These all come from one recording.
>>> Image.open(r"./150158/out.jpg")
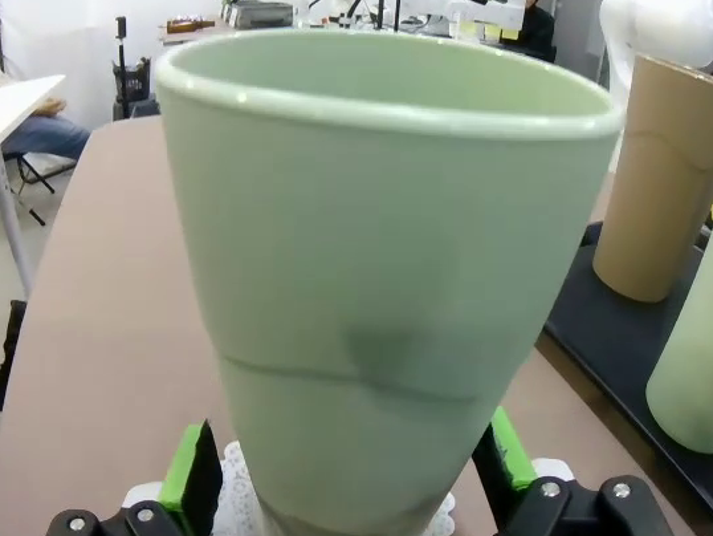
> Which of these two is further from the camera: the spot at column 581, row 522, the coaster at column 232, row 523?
The coaster at column 232, row 523.
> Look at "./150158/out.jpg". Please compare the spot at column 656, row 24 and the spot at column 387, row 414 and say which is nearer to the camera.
The spot at column 387, row 414.
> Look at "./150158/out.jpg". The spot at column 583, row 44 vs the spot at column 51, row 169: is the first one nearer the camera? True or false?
False.
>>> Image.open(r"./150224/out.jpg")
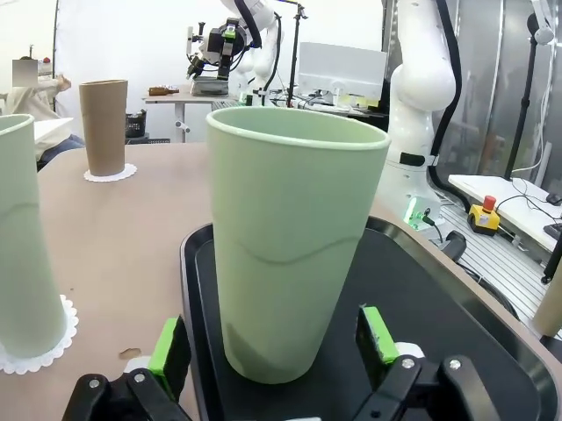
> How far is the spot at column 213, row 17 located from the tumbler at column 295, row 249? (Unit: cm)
317 centimetres.
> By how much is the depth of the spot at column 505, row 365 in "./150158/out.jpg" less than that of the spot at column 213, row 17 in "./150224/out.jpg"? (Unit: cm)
251 centimetres.
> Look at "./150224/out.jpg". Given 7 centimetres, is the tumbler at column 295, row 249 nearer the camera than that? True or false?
False.
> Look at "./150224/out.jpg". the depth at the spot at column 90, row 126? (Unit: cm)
42 centimetres.
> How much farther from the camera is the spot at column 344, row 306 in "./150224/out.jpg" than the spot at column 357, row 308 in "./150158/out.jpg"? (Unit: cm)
20 centimetres.
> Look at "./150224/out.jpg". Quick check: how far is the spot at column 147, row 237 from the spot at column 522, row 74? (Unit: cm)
311 centimetres.
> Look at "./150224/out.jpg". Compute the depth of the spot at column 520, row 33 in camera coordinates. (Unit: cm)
190 centimetres.
